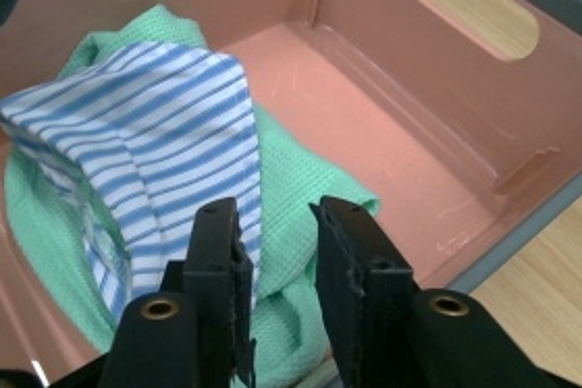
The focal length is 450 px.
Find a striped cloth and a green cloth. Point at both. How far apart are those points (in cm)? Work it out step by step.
Striped cloth: at (136, 131), depth ≈ 20.2 cm
Green cloth: at (298, 177), depth ≈ 19.5 cm
Difference across the image ≈ 7.5 cm
Depth difference = 20.2 - 19.5 = 0.7 cm
Distance = sqrt(difference across the image^2 + depth difference^2) = sqrt(7.5^2 + 0.7^2) = 7.5 cm
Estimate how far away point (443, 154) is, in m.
0.239
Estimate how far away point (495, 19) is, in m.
0.308
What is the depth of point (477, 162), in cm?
23.6
